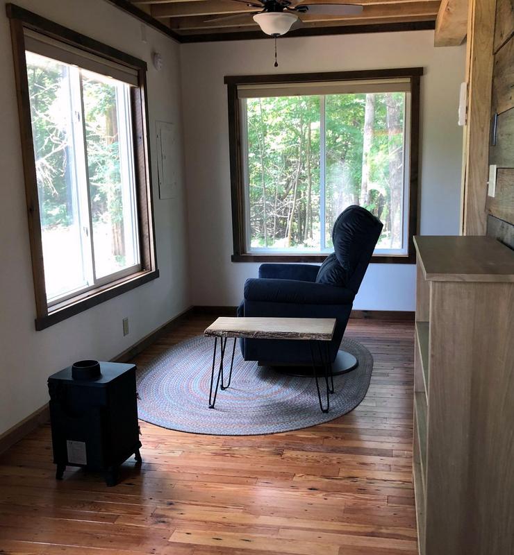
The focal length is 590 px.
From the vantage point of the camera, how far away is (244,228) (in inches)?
216

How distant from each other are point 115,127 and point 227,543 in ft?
10.1

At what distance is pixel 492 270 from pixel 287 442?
173cm

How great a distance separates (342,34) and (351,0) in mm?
775

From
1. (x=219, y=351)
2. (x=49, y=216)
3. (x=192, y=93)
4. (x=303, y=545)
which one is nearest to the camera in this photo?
(x=303, y=545)

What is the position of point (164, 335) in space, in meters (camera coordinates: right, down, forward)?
(-0.76, 0.48, 4.87)

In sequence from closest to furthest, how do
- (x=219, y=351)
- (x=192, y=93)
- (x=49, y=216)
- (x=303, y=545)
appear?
(x=303, y=545)
(x=49, y=216)
(x=219, y=351)
(x=192, y=93)

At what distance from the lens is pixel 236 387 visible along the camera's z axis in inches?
145

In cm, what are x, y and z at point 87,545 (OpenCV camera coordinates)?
(-62, 99, 218)

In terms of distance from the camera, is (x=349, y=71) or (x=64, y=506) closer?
(x=64, y=506)

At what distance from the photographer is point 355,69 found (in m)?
5.00

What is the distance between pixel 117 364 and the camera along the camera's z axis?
2777 mm

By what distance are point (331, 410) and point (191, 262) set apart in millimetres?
2660

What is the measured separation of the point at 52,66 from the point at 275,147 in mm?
2346

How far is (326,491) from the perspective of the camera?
2506 millimetres

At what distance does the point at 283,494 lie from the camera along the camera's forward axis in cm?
249

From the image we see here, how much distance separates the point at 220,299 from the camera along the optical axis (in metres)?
5.61

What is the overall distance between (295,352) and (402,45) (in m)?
2.86

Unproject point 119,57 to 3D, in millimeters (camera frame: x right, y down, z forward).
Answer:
(-931, -1484, 3990)

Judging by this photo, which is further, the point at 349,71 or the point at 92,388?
the point at 349,71

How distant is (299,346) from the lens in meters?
3.72

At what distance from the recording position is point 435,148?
5.01m
